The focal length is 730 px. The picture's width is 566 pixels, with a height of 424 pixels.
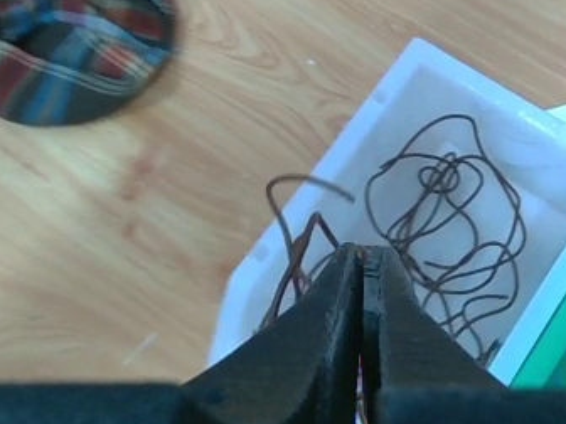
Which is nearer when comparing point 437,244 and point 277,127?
point 437,244

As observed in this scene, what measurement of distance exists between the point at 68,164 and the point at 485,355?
0.850 ft

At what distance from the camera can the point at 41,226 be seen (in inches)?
16.98

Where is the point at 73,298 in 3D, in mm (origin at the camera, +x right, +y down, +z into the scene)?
(-110, 46, 415)

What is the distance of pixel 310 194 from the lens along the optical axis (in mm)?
321

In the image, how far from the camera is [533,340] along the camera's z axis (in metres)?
0.28

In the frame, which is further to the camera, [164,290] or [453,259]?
[164,290]

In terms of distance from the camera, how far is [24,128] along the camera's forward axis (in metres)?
0.45

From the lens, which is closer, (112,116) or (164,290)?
(164,290)

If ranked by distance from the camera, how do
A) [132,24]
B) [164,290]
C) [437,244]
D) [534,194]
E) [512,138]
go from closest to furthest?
[512,138], [534,194], [437,244], [164,290], [132,24]

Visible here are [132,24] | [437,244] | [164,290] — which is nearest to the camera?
[437,244]

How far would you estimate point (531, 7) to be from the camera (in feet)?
1.34

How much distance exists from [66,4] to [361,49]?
172 mm

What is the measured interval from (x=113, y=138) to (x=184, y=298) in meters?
0.11

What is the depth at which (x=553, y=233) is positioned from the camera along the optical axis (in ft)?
1.17

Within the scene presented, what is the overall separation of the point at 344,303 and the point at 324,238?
25.4cm

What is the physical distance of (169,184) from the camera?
0.42 m

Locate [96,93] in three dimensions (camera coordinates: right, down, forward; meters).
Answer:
(-0.103, -0.068, 0.426)

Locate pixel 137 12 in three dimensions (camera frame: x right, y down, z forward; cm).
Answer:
(-8.4, -11.8, 43.9)

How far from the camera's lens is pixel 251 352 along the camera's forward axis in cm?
9.3

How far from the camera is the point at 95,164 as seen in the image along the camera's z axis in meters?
0.44

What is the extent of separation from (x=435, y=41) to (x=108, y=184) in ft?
0.67

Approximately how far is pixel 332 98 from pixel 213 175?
0.266 feet
